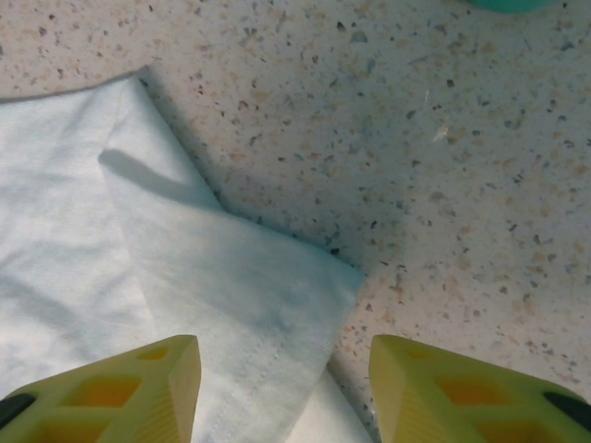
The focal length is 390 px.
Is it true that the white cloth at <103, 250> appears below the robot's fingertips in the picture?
No
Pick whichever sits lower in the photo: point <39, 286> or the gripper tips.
The gripper tips
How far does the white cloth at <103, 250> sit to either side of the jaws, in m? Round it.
Left 0.07 meters
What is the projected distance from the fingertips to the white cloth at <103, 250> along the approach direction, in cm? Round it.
5 centimeters
